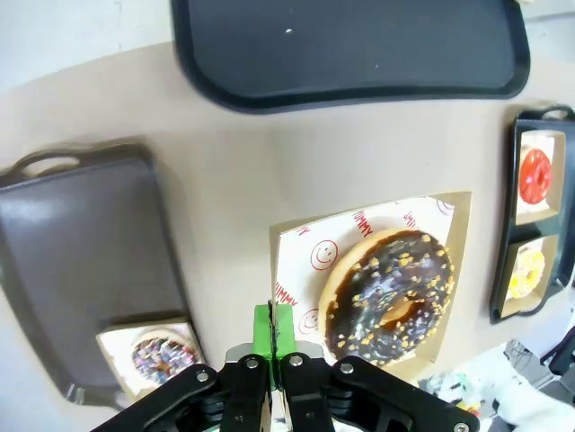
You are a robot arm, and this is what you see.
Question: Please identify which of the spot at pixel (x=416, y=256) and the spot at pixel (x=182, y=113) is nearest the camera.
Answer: spot at pixel (x=416, y=256)

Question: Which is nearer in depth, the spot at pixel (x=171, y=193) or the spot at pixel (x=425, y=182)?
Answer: spot at pixel (x=171, y=193)

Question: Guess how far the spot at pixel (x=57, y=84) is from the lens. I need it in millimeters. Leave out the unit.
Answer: 293

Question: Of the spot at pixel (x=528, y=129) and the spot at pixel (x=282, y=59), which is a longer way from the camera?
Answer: spot at pixel (x=528, y=129)

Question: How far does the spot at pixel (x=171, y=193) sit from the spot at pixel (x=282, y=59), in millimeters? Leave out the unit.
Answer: 197

